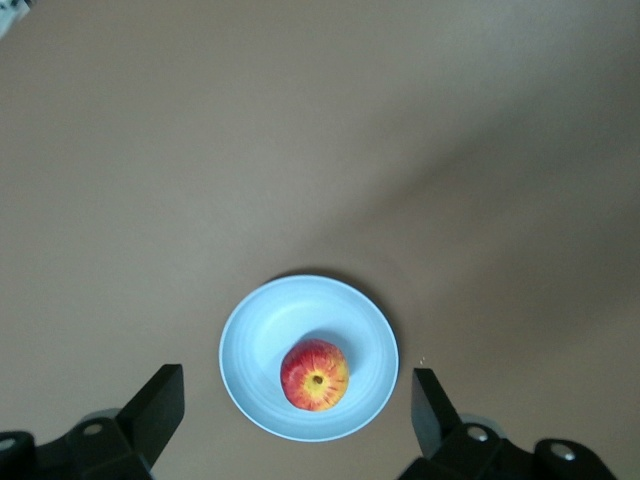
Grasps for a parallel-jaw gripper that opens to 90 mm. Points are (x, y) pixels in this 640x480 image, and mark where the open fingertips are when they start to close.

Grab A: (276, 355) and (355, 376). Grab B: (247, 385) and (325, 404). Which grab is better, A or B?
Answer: A

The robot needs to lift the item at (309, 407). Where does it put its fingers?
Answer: [[273, 361], [356, 374]]

